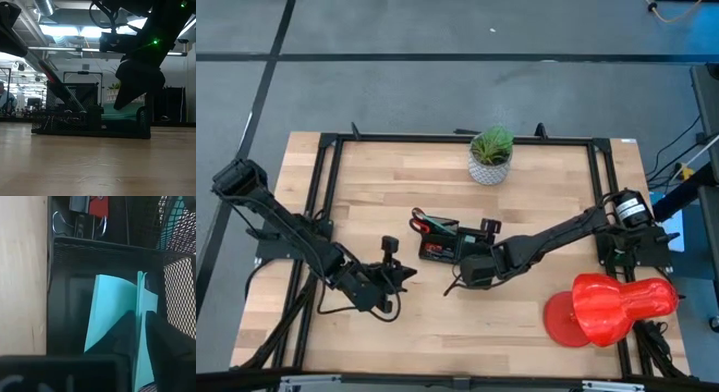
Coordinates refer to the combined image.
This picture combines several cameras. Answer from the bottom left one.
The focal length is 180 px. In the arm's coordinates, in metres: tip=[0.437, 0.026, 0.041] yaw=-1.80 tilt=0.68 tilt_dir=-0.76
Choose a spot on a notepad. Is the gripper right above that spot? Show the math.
Notepad: pixel (113, 311)
Where the gripper would land: (115, 324)
Gap right in the picture ~ -0.016 m
Gap up in the picture ~ 0.007 m
Picture right, in the arm's axes = (cos(yaw), sin(yaw)) = (cos(-1.80), sin(-1.80)) = (-0.227, -0.974)
Picture up, in the arm's axes = (-sin(yaw), cos(yaw)) = (0.974, -0.227)
Move = gap right * picture right + gap up * picture up = -0.016 * (-0.227, -0.974) + 0.007 * (0.974, -0.227) = (0.010, 0.014) m
Goal = tip + move = (0.437, 0.026) + (0.010, 0.014) = (0.447, 0.040) m
Distance to move = sqrt(0.010**2 + 0.014**2) = 0.017 m
Lined up (within 0.02 m)? 0.017 < 0.02, so yes
